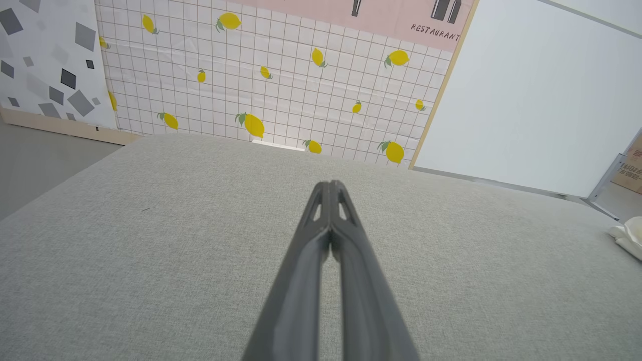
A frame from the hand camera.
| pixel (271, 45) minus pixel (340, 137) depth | -16.1 cm. |
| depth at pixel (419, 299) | 24.9 cm. |
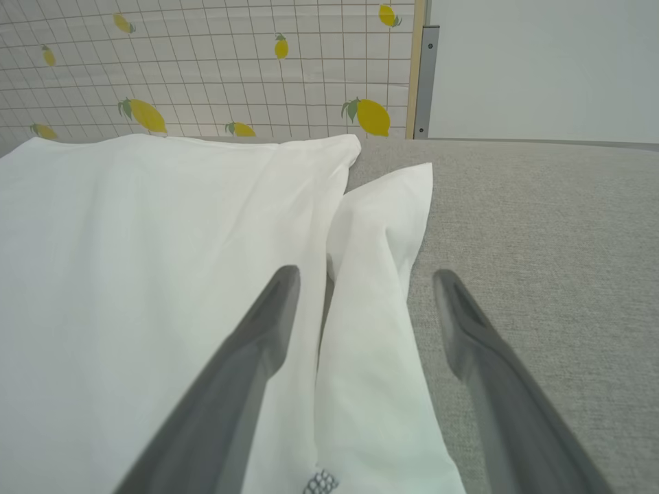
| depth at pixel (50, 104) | 93.3 cm. |
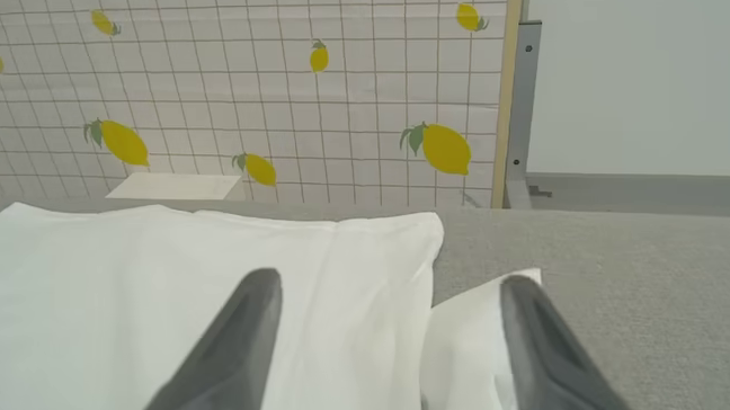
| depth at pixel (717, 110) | 98.1 cm. |
